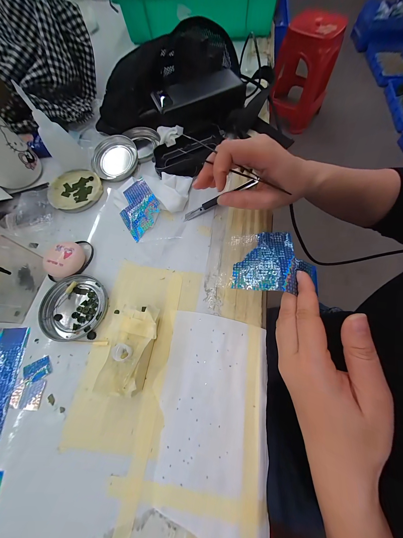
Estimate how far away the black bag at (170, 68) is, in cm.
32.9
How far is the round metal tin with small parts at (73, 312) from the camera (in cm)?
23.2
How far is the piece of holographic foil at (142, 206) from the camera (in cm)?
27.6
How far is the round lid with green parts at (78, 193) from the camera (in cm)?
29.6
